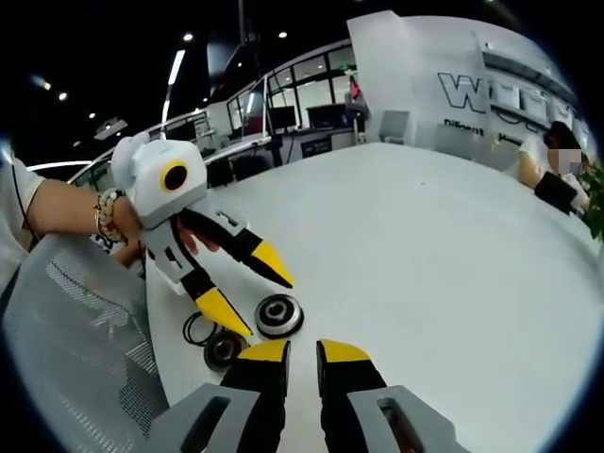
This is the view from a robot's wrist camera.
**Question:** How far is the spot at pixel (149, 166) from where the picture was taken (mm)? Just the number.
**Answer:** 107

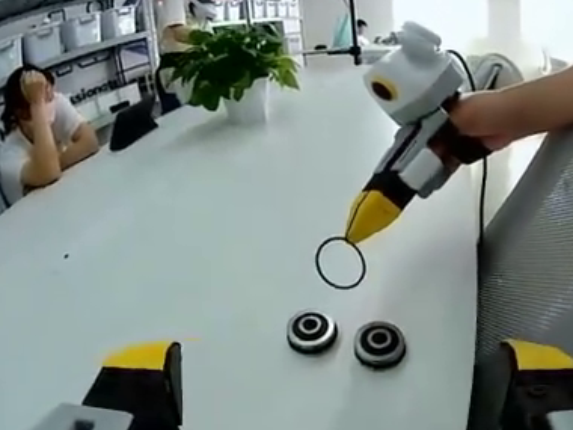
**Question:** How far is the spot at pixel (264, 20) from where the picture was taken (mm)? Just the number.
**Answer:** 3546

